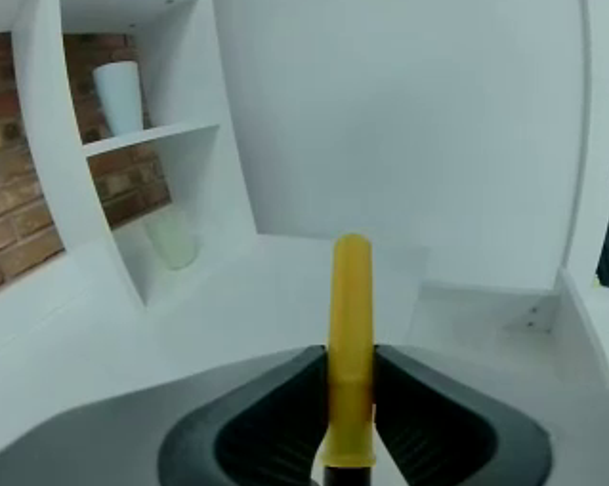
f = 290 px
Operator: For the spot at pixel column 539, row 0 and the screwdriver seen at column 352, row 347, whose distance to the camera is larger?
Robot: the spot at pixel column 539, row 0
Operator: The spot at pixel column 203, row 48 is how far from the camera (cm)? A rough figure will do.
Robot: 46 cm
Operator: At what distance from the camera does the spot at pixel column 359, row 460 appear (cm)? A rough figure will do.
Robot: 10 cm
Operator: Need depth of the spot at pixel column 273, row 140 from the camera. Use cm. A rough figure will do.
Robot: 86 cm
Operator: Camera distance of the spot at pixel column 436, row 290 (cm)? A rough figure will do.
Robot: 45 cm
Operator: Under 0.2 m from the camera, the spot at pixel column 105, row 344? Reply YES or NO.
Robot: NO
